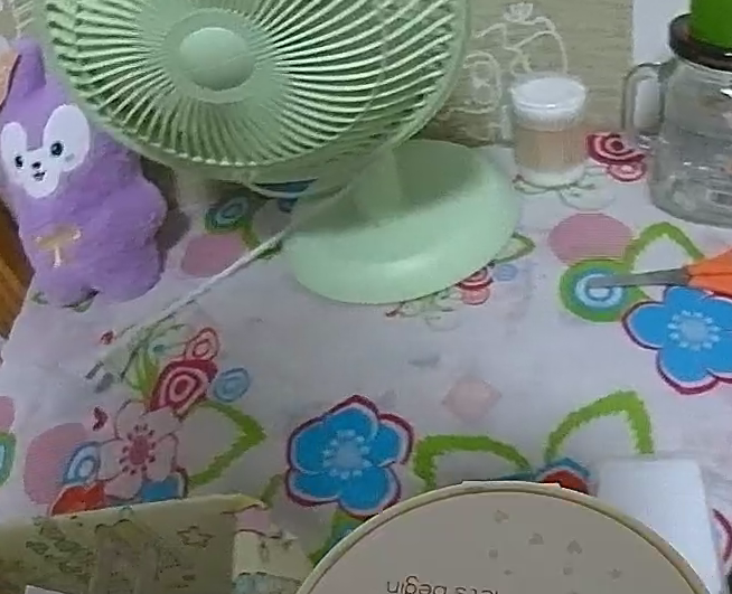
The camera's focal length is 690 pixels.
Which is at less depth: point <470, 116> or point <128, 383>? Point <128, 383>
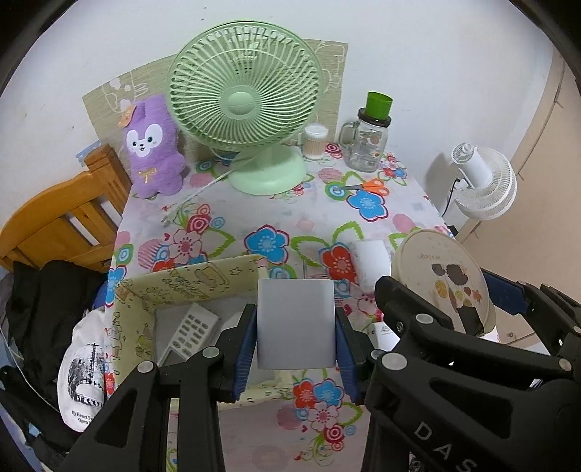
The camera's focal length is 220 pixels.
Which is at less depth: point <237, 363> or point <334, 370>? Point <237, 363>
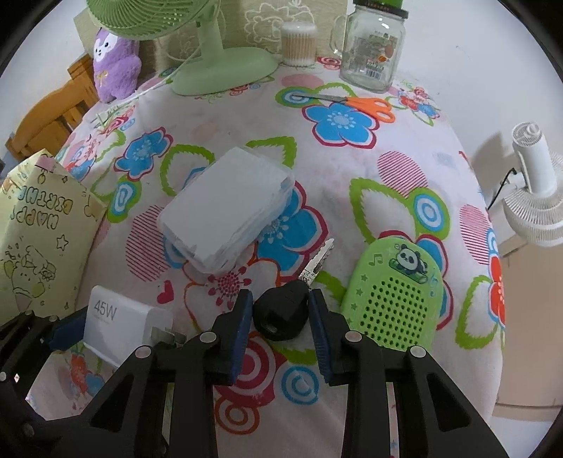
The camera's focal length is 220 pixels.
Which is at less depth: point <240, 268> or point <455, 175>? Point <240, 268>
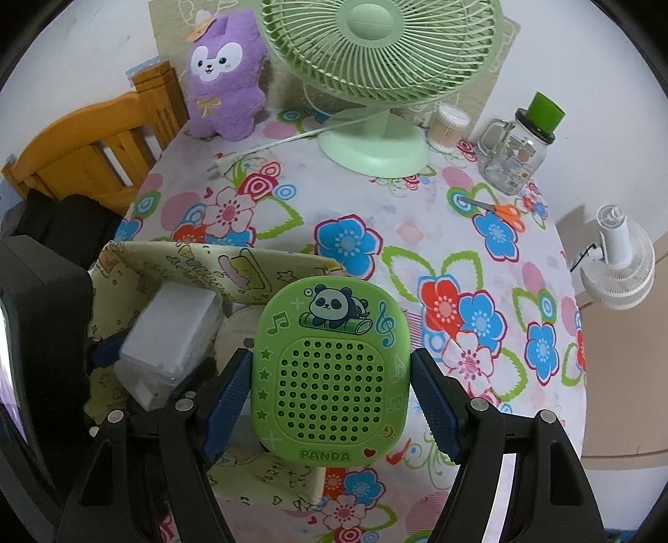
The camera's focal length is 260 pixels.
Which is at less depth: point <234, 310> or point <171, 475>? Point <171, 475>
